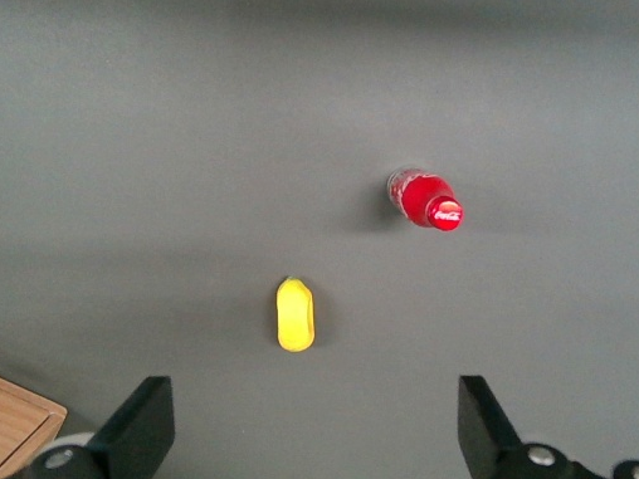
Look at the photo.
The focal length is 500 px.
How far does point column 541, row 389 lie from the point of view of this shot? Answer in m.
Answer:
It's 0.661m away.
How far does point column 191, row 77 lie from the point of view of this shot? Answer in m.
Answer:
It's 0.563m away.
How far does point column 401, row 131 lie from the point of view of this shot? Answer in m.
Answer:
It's 0.579m away.
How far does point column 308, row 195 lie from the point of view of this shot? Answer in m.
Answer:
It's 0.594m away.
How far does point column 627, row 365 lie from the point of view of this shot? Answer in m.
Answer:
It's 0.654m away.
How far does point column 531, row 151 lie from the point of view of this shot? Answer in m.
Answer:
It's 0.584m away.
